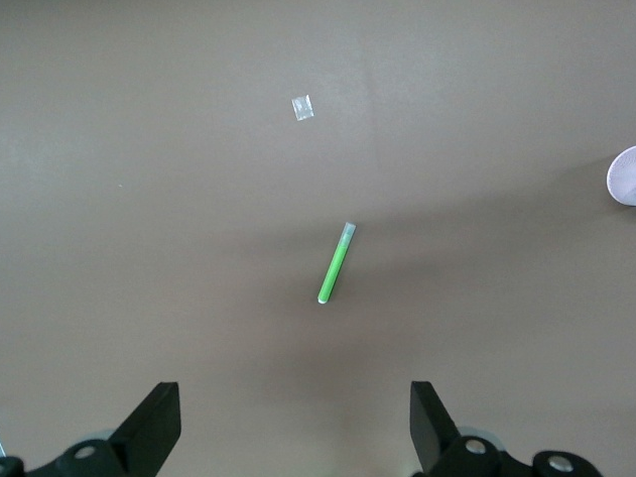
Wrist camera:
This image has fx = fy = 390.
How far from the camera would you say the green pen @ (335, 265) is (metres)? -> Approximately 0.582 metres
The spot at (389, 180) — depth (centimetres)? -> Approximately 55.7 centimetres
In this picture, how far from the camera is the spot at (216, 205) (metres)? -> Approximately 0.591 metres
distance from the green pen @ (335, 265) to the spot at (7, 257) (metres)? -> Approximately 0.544 metres
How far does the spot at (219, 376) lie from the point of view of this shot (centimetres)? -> Approximately 65.5 centimetres
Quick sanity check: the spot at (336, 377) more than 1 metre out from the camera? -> No
